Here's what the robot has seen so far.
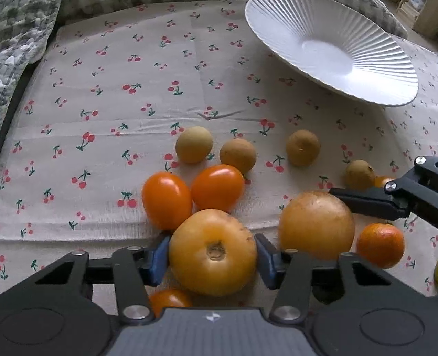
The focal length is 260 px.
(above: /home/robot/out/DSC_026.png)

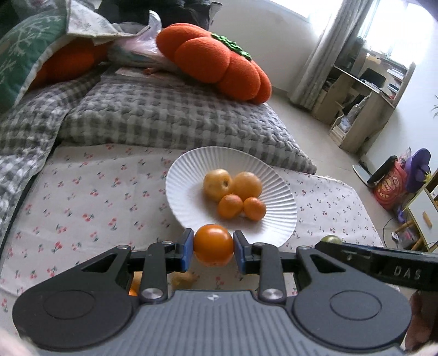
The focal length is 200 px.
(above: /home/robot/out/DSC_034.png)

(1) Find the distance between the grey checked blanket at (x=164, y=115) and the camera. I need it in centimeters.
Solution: I'd estimate 38 cm.
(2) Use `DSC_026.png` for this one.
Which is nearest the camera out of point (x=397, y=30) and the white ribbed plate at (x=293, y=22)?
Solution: the white ribbed plate at (x=293, y=22)
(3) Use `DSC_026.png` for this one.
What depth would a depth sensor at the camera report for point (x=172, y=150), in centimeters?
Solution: Close to 20 cm.
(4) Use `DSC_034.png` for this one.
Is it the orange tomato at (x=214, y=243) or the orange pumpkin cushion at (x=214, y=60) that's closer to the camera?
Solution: That's the orange tomato.
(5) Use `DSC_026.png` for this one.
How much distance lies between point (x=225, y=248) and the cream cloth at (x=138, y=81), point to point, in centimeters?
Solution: About 18 cm, straight-line.
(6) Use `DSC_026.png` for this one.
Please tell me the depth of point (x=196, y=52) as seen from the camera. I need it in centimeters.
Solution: I'd say 25 cm.
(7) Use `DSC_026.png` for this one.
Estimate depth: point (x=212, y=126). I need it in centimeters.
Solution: Roughly 21 cm.
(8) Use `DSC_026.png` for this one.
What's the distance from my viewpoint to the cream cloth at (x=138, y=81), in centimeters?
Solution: Roughly 23 cm.
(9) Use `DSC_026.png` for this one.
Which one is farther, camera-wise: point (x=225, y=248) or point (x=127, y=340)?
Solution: Probably point (x=225, y=248).
